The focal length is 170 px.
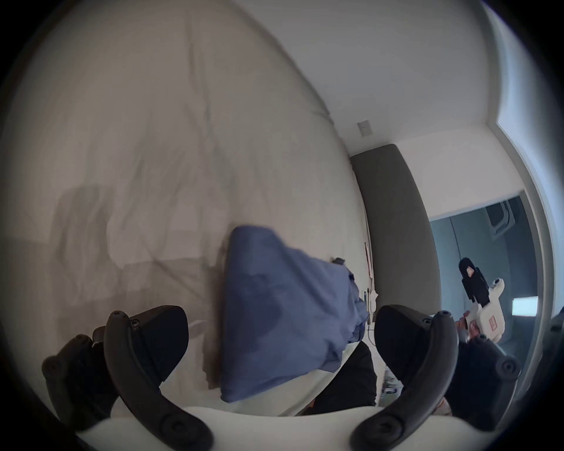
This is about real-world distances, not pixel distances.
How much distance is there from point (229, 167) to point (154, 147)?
7.9cm

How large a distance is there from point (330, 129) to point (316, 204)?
2.848 ft

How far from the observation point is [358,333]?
31.8 centimetres

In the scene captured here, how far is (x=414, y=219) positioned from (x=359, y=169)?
69.1cm

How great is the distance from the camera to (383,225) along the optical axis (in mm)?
1113

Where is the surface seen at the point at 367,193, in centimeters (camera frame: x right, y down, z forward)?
(71.8, -28.2, 128.2)

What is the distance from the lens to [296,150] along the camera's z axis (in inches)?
12.99

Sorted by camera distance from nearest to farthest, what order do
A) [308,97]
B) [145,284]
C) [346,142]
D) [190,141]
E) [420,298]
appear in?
[145,284] → [190,141] → [308,97] → [420,298] → [346,142]

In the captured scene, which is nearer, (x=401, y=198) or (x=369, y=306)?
(x=369, y=306)

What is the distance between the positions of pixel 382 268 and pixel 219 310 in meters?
1.20

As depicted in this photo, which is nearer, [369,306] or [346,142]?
[369,306]

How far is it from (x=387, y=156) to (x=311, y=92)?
0.92 metres

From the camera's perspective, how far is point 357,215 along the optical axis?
2.845 feet

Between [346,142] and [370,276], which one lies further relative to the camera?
[346,142]

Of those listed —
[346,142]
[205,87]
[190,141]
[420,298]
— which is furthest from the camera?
[346,142]

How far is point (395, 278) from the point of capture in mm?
933

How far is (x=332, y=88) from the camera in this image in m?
0.93

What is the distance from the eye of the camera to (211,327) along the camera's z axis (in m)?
0.10

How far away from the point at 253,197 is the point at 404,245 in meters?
1.20

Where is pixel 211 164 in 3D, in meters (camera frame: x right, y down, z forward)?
(-0.067, -0.059, 0.143)

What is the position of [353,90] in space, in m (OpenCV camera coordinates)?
(0.539, -1.030, 0.910)

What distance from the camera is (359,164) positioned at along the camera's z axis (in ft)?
4.64

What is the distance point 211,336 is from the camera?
10.2 centimetres
